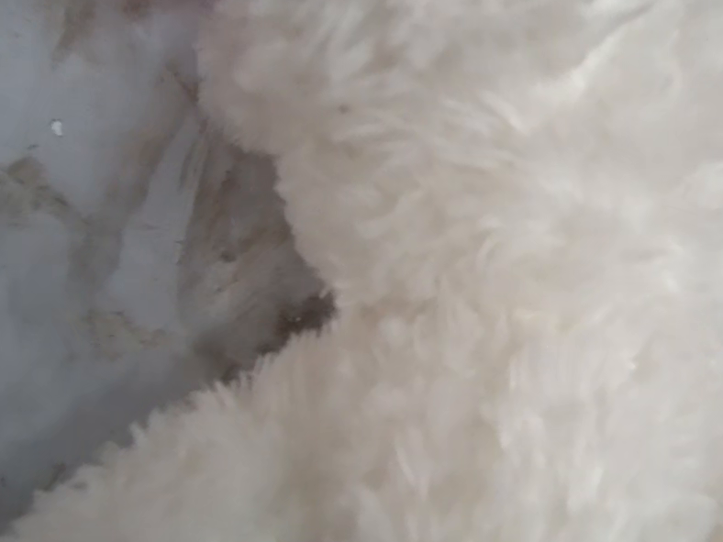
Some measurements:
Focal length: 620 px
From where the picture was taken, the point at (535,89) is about 3 inches away.
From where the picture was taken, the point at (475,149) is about 3 inches away.
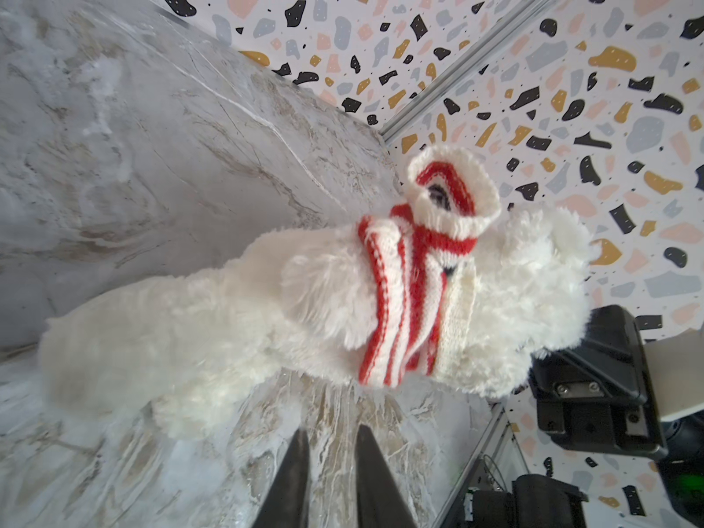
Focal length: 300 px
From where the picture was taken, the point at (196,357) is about 6 inches away.
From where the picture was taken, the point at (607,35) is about 25 inches away.
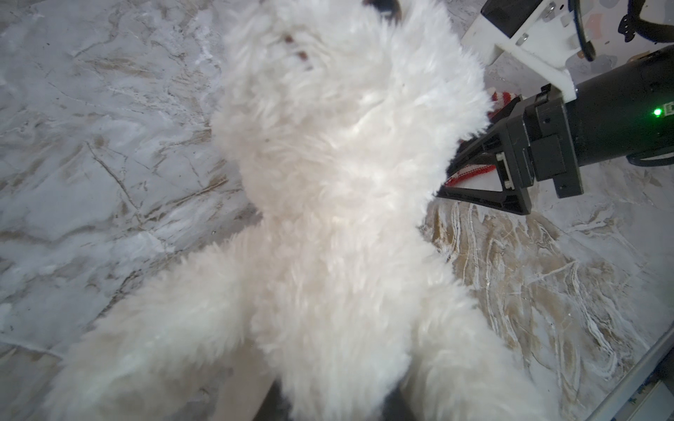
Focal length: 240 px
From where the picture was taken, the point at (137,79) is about 11 inches away.
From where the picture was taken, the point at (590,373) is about 9 inches away.
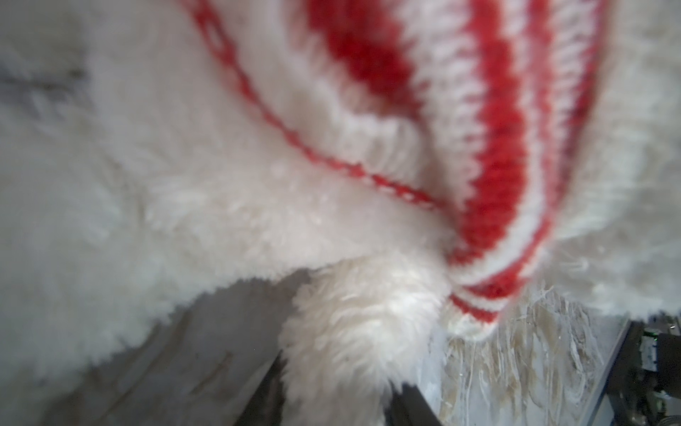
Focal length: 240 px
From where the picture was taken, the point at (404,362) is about 3 inches away.
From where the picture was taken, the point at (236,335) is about 4 inches away.
